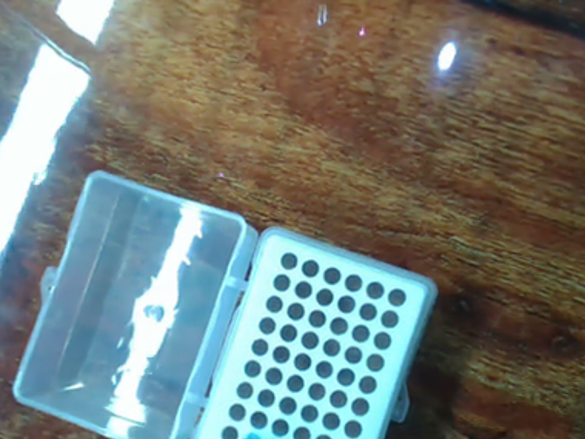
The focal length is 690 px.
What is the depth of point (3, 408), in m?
0.381
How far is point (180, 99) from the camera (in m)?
0.383
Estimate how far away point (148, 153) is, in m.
0.383
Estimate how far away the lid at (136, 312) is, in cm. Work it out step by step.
Real size ≈ 13.2 cm
Edge pixels: (96, 430), (176, 197)
Size in the image = √((176 − 96)² + (430 − 197)²) = 246 px
Distance from the camera = focal length × real size ÷ size in the image = 690 × 13.2 ÷ 246 = 37.0 cm
